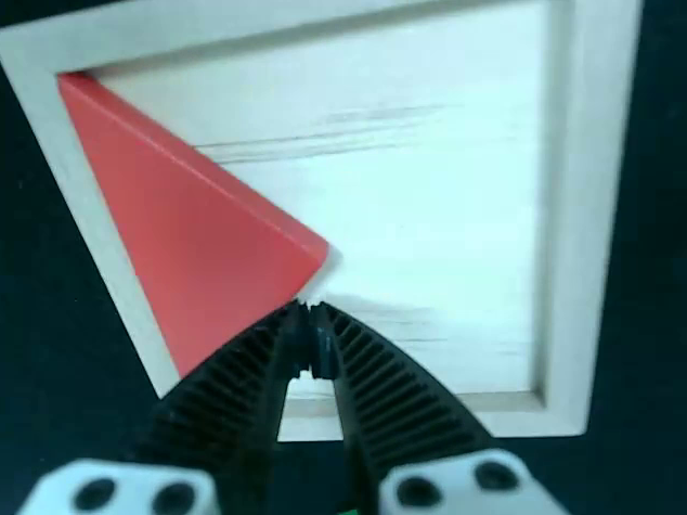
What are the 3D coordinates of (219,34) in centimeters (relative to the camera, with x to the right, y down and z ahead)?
(-2.4, -4.4, 9.6)

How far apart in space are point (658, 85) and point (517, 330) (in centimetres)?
6.7

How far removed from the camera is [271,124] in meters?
0.108

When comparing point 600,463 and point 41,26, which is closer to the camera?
point 41,26

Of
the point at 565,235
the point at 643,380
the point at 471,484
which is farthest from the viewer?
the point at 643,380

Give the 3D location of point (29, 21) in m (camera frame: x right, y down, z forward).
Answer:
(-0.066, -0.049, 0.101)

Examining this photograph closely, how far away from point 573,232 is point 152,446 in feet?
0.336

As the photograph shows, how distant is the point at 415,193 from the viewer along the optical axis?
0.381 feet

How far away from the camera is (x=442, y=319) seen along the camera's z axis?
0.442 feet

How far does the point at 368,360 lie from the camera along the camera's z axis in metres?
0.107

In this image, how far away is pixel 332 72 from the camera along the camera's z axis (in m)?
0.102

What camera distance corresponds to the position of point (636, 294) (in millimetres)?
131

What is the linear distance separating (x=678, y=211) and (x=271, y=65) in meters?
0.101

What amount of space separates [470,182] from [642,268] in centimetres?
5.3

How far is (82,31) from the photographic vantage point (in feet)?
0.326

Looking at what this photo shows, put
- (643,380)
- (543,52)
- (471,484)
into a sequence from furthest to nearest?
(643,380) → (543,52) → (471,484)

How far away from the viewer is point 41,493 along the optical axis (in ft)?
0.233

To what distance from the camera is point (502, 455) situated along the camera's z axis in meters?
0.079

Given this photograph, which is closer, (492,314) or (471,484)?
(471,484)

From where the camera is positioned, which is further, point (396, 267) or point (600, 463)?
point (600, 463)

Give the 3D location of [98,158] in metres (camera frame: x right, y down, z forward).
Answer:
(-0.057, -0.023, 0.113)

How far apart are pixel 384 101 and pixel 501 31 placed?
0.085 ft

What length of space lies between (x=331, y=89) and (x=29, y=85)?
64 mm
